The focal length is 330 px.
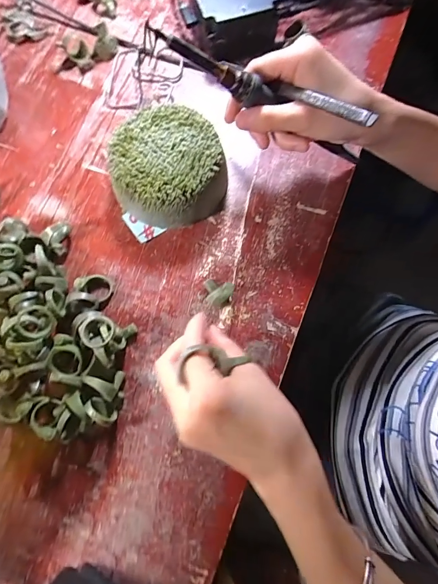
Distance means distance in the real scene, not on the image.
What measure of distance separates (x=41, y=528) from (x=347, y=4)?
0.591 metres

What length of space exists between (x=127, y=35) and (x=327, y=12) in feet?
0.755

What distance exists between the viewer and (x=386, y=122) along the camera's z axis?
0.836 ft

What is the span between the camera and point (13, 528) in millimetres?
256

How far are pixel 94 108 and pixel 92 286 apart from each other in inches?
7.89

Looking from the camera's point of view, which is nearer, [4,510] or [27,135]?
[4,510]

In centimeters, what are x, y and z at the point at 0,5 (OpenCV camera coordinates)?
(-25.7, -33.7, 39.1)

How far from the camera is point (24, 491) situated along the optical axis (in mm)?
263

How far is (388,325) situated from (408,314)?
0.046 m

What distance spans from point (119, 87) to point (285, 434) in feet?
1.257

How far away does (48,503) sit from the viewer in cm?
26.1

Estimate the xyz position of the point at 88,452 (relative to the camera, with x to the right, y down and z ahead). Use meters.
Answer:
(-0.106, 0.131, 0.270)

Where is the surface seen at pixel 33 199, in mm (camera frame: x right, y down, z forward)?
(-185, -92, 331)

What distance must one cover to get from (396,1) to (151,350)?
0.472 metres

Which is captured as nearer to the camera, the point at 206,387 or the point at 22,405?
the point at 206,387

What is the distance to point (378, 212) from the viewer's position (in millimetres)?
930

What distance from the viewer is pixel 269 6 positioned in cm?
32.6

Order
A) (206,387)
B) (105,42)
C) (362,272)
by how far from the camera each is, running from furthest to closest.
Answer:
(362,272) > (105,42) > (206,387)

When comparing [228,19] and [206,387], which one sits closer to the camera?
[206,387]

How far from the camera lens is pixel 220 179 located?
30.4 cm

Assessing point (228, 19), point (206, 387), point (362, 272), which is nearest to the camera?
point (206, 387)

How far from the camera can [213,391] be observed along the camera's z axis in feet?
0.647

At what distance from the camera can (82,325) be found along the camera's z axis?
268 millimetres
